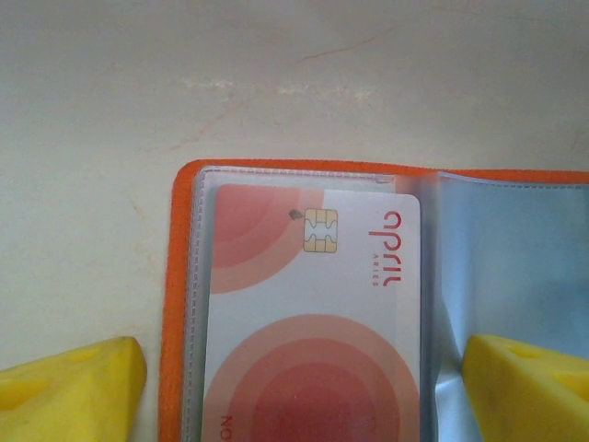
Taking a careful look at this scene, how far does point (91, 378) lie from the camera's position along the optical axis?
0.074 m

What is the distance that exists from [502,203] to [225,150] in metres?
0.083

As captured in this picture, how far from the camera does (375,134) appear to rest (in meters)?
0.111

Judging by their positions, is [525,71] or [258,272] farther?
[525,71]

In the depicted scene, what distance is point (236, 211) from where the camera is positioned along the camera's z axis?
10.0cm

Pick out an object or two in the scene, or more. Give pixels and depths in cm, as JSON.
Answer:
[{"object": "open orange card holder", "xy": [174, 276], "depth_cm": 9.8}]

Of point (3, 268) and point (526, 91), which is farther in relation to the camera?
point (526, 91)

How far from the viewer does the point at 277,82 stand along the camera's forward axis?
4.29 inches

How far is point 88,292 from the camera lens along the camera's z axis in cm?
9.5

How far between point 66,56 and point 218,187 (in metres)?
0.058

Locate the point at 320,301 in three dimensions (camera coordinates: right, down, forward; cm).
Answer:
(0.7, 2.2, 9.8)

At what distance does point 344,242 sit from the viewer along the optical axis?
10.1 cm

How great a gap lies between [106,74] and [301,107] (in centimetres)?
5.7

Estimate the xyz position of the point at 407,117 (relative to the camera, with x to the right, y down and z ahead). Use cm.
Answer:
(3.5, -3.2, 11.3)

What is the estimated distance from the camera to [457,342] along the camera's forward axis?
9.8 centimetres

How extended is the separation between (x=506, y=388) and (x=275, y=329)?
5.4 centimetres

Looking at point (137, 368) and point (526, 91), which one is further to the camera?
point (526, 91)

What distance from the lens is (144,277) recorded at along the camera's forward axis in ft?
0.320
